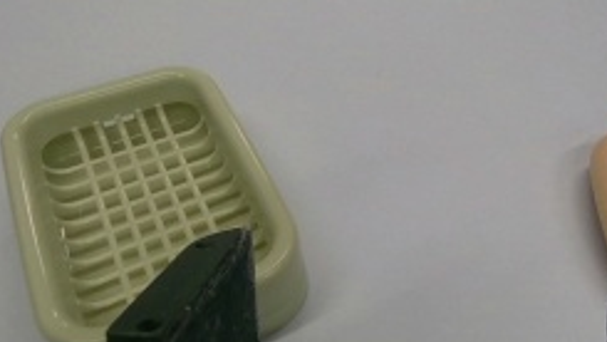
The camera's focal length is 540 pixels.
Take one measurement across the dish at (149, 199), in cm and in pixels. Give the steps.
True size ~ 8.7 cm
Edge pixels: (22, 243), (276, 189)
Size in pixels = sqrt((276 - 22)**2 + (243 - 189)**2) = 260 px
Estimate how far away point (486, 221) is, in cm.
23.1
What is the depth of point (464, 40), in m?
0.311
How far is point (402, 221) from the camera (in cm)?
23.0
